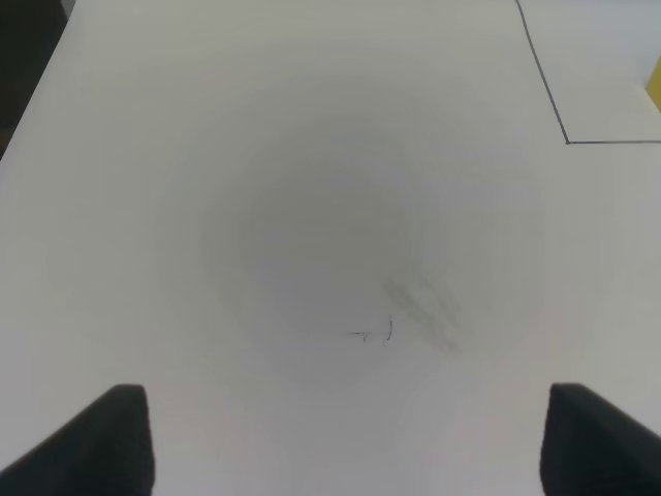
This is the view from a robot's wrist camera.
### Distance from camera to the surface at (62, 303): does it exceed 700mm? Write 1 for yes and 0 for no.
0

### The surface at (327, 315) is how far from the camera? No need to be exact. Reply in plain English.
Around 415mm.

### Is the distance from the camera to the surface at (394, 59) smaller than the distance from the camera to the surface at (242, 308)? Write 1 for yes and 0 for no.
0

